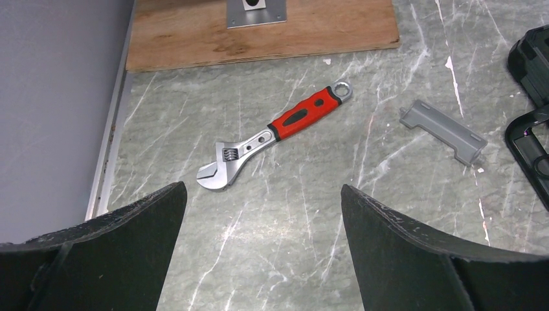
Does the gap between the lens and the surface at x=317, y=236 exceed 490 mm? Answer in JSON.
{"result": false}
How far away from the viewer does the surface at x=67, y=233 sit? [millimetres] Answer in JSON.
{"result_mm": 82}
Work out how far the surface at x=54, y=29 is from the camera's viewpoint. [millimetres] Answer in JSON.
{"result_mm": 387}
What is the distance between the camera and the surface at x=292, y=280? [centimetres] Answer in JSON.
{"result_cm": 34.3}
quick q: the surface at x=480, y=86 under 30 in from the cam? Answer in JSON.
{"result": true}
